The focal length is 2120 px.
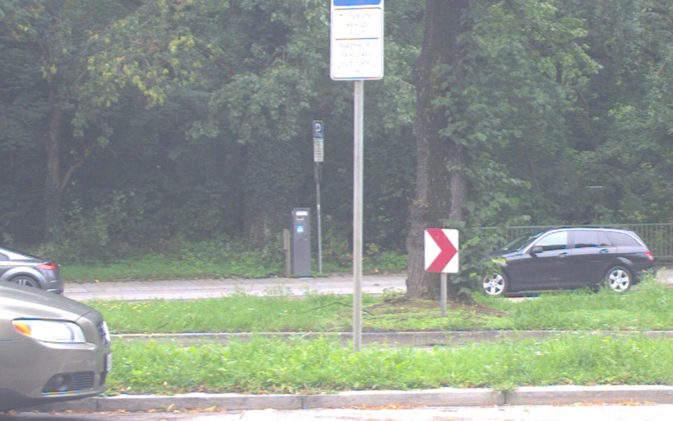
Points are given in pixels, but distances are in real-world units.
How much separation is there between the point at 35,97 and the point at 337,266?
14306 mm

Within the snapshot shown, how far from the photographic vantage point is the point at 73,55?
48.5 meters

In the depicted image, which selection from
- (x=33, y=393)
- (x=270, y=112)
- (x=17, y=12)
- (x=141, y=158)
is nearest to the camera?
(x=33, y=393)

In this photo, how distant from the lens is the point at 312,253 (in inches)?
1944

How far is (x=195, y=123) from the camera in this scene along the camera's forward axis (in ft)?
173

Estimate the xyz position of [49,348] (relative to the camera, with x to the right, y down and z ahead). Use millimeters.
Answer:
(-1746, 837, 12958)

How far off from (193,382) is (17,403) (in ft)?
7.79

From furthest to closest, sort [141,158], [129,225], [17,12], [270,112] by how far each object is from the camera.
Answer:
[141,158], [129,225], [270,112], [17,12]

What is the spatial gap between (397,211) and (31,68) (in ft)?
33.0

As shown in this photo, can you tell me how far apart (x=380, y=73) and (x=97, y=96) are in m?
6.57

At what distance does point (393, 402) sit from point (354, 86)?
127ft

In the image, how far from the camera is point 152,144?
52.8m

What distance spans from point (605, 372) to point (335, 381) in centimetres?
195

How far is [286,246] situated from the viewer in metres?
52.3

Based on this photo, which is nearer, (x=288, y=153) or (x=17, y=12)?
(x=17, y=12)

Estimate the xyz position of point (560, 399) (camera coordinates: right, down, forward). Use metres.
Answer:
(1.59, 1.33, 14.93)

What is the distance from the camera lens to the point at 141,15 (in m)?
55.6

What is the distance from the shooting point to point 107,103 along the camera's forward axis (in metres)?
48.7

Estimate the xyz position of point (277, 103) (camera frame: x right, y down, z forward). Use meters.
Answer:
(-1.33, -2.40, 47.93)

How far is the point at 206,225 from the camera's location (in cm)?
5298

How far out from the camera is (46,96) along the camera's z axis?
55690 mm

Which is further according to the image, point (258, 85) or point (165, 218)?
point (165, 218)
